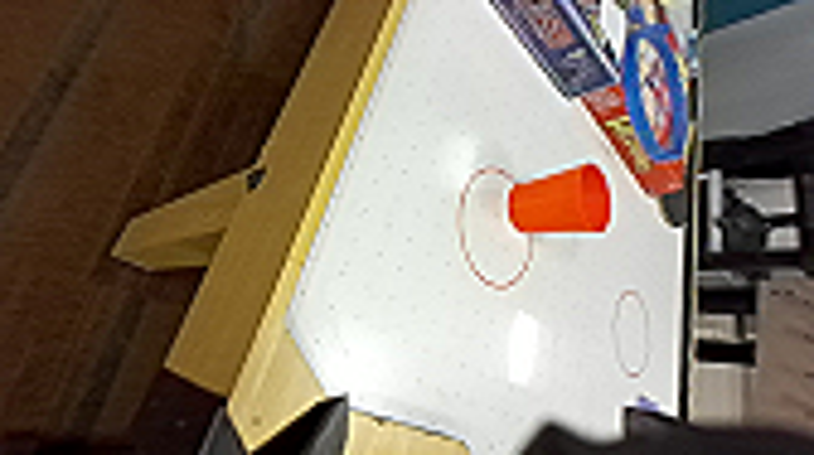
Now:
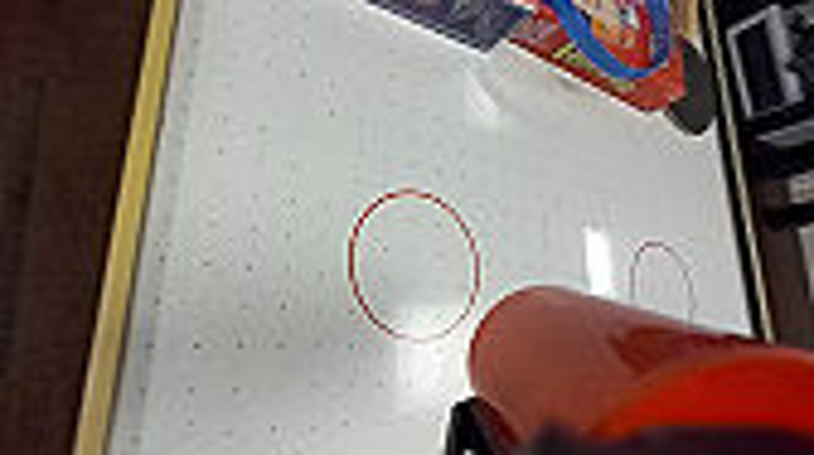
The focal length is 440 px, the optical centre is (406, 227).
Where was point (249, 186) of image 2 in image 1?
[418, 117]
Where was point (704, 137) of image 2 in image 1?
[676, 233]
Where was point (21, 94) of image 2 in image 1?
out of view
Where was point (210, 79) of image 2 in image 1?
[414, 32]
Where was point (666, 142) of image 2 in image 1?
[653, 223]
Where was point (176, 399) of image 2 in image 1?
[345, 243]
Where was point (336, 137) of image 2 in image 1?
[472, 111]
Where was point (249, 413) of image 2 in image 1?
[382, 278]
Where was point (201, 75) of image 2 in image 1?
[409, 26]
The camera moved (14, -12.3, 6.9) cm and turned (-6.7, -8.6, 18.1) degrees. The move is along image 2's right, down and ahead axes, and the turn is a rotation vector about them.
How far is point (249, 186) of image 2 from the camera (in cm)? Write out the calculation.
Match in image 1: (418, 117)
Lens distortion: small
With the camera's turn undone = (418, 117) rotated by (6.7, 8.6, -18.1) degrees = (440, 51)
Shift in x = 440 − 249 = 191 px
Pixels from centre = 440 − 406 = 34 px
Depth = (focal length × move right − pixels from centre × move ahead) ÷ shift = (440 × 14 − 34 × 6.9) ÷ 191 = (6160 − 234.6) ÷ 191 = 5925.4 ÷ 191 = 31.0 cm
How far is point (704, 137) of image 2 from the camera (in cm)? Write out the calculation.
Match in image 1: (676, 233)
Lens distortion: small
With the camera's turn undone = (676, 233) rotated by (6.7, 8.6, -18.1) degrees = (760, 73)
Shift in y = 73 − 137 = -64 px
Pixels from centre = 73 − 227 = -154 px
Depth = (focal length × move down − pixels from centre × move ahead) ÷ shift = (440 × (-12.3) − (-154) × 6.9) ÷ (-64) = (-5412 − (-1062.6)) ÷ (-64) = -4349.4 ÷ (-64) = 68.0 cm
